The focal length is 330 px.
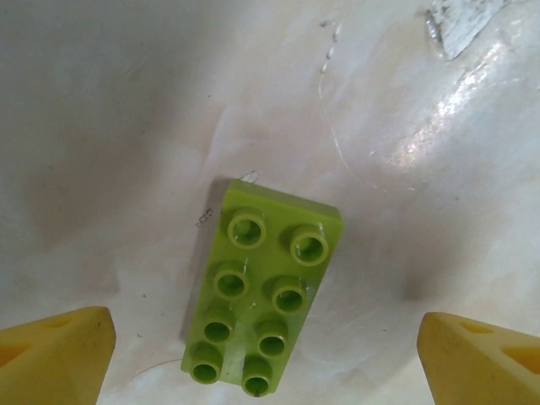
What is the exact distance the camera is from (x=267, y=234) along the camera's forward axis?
8.5 centimetres

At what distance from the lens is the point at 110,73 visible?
83 mm

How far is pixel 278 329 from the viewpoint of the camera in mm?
92

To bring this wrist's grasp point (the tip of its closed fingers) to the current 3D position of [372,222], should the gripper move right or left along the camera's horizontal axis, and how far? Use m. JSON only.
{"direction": "right", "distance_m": 0.030}

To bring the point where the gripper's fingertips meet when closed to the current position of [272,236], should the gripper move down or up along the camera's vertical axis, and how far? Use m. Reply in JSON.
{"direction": "up", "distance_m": 0.026}

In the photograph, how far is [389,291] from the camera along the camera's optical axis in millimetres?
102

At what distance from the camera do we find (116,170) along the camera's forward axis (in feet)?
0.301

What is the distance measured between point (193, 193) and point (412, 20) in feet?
0.227

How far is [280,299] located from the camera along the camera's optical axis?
90 mm

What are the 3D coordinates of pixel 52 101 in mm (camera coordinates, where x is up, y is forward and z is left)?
(27, 86, 55)

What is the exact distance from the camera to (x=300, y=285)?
8.7 centimetres

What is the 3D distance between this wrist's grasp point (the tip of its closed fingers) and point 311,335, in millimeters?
23

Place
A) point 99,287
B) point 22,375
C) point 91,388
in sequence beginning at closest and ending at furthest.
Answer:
point 22,375, point 91,388, point 99,287

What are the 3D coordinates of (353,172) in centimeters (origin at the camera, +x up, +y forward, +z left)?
(0.9, 9.0, -2.4)

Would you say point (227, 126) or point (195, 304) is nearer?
point (227, 126)

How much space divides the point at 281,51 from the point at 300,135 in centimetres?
2.1

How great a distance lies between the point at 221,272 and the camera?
8.5 centimetres

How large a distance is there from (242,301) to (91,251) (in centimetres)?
4.9

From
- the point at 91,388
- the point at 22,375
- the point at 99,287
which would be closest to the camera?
the point at 22,375

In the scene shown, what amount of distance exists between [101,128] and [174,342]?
0.073m

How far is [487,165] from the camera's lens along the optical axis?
87 mm

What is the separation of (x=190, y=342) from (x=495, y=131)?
103 millimetres

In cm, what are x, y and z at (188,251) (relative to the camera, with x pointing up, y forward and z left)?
(-1.4, 10.0, 2.3)

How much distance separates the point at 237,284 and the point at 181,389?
0.196 feet

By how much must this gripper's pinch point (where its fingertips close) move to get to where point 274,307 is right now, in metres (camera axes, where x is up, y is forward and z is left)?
(0.007, -0.006, -0.002)

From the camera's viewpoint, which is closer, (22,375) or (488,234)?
(22,375)

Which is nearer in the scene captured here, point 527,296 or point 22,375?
point 22,375
